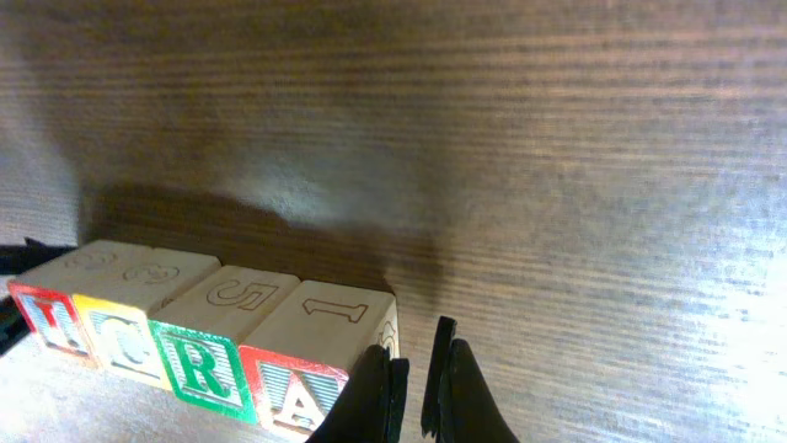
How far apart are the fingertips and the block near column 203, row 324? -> Around 4.9 centimetres to the block near column 203, row 324.
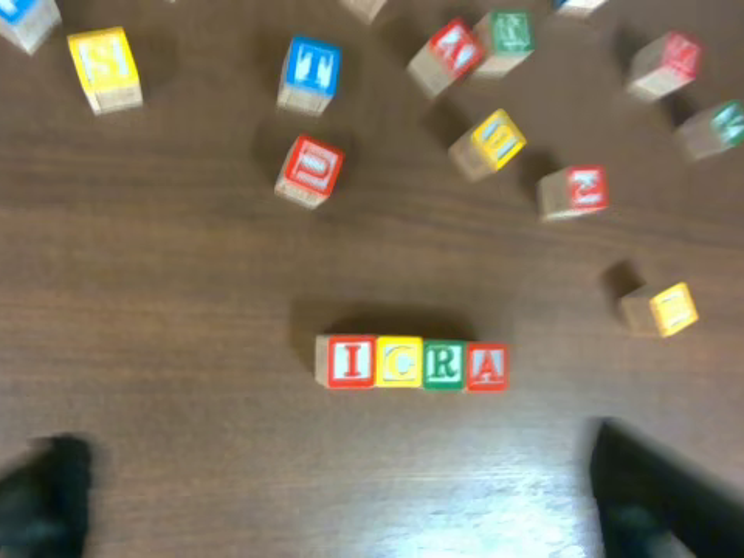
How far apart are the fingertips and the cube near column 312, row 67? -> Around 26.5 centimetres to the cube near column 312, row 67.
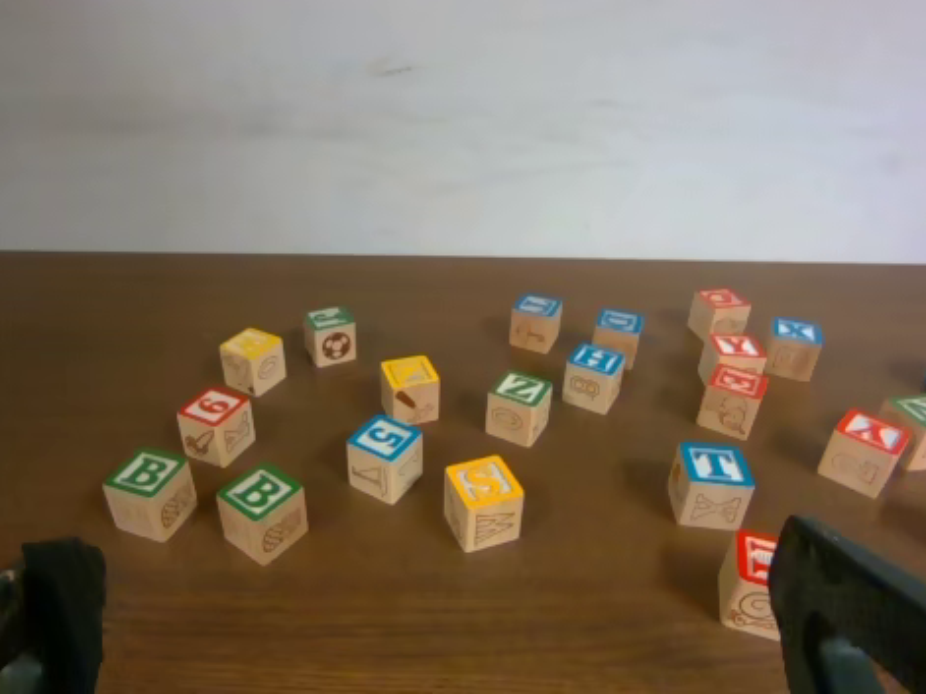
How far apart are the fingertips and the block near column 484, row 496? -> Around 21.3 centimetres to the block near column 484, row 496.
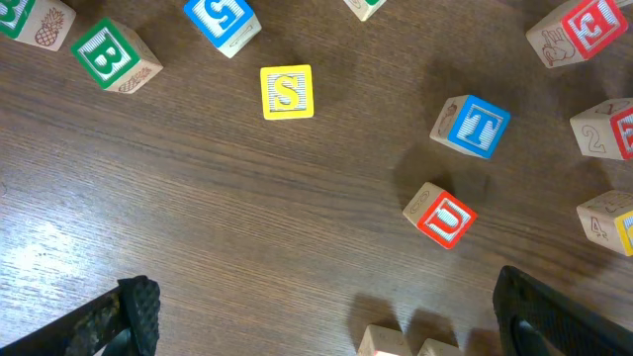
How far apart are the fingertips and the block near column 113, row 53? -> Around 18.3 centimetres to the block near column 113, row 53.
